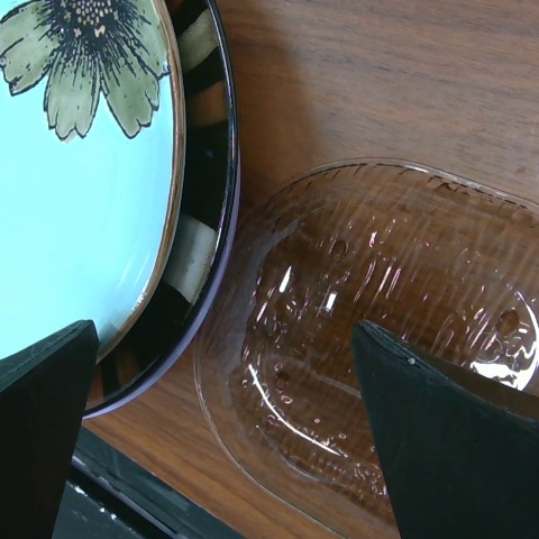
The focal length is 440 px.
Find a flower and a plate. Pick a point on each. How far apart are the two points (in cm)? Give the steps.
Flower: pixel (93, 47), depth ≈ 15.3 cm
Plate: pixel (165, 328), depth ≈ 15.2 cm
Gap in the image plane ≈ 10.1 cm
Depth gap = 15.3 − 15.2 = 0.1 cm
Distance = √(gap in the image plane² + depth gap²) = √(10.1² + 0.1²) = 10.1 cm
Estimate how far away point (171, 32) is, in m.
0.128
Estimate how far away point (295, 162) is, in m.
0.181
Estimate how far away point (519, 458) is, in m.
0.064
